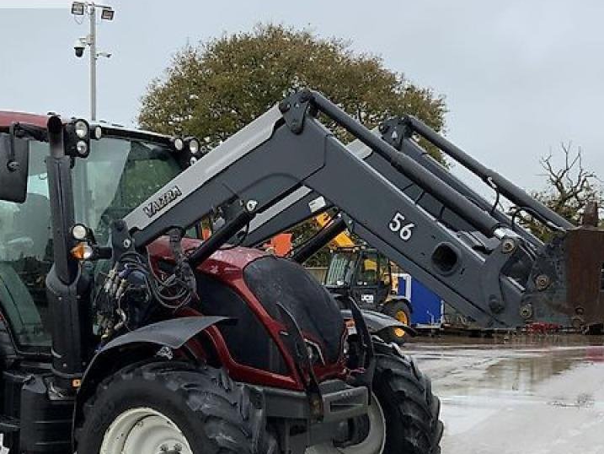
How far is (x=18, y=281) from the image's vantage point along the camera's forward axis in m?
5.24

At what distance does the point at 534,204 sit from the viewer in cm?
520

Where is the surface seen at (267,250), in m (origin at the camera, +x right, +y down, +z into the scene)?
(-0.21, 0.14, 5.59)

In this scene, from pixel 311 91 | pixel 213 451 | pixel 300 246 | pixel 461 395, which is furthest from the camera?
pixel 461 395

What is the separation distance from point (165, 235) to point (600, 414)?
6095 mm

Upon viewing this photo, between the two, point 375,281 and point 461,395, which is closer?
point 461,395

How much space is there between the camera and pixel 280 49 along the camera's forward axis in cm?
2985

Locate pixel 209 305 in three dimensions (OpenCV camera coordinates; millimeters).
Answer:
(-493, 419, 4853)

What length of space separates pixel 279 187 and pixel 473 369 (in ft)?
32.5

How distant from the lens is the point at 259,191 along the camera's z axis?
467 cm

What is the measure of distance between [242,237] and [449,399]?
5.32 meters

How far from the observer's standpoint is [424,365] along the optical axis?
14220 millimetres

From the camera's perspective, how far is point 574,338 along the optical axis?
21.3m

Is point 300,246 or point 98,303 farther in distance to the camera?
point 300,246

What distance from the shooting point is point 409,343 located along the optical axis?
19.9 metres

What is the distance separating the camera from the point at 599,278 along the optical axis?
13.1 ft

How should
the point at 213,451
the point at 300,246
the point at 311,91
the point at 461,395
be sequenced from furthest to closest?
the point at 461,395
the point at 300,246
the point at 311,91
the point at 213,451

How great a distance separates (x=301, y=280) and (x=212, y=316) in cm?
69

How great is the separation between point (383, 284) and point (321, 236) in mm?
16055

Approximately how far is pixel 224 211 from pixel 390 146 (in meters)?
0.94

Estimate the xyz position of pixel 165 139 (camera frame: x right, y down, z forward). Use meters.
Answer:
(-0.84, -0.53, 5.64)

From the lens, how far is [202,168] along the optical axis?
477cm

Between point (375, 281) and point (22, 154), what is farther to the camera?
point (375, 281)
